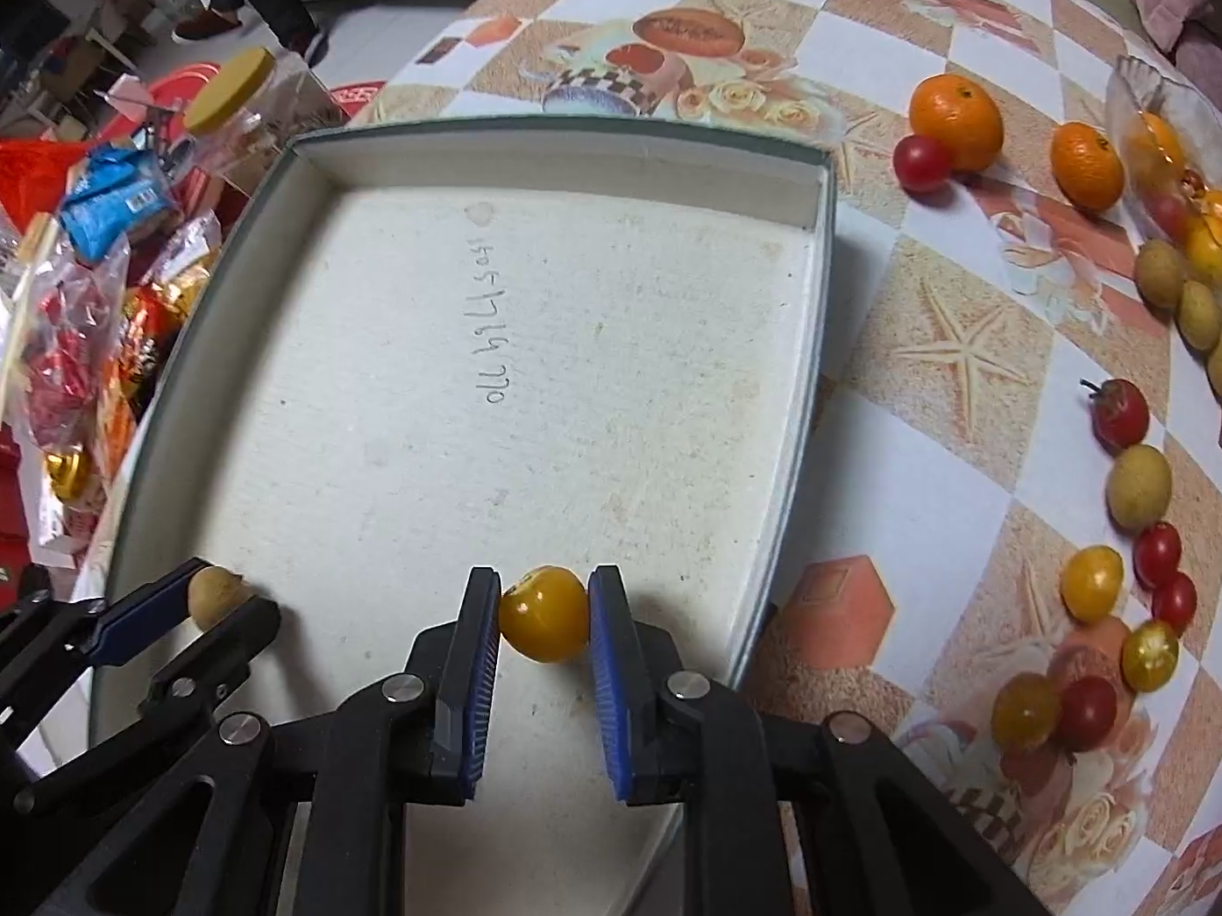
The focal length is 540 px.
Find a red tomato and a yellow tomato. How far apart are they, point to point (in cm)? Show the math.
Red tomato: pixel (920, 157), depth ≈ 12.5 cm
Yellow tomato: pixel (545, 620), depth ≈ 11.7 cm
Difference across the image ≈ 18.3 cm
Depth difference = 12.5 − 11.7 = 0.8 cm
Total distance = √(difference across the image² + depth difference²) = √(18.3² + 0.8²) = 18.3 cm
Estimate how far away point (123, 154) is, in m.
0.42
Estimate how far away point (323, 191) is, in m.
0.21
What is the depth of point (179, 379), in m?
0.17
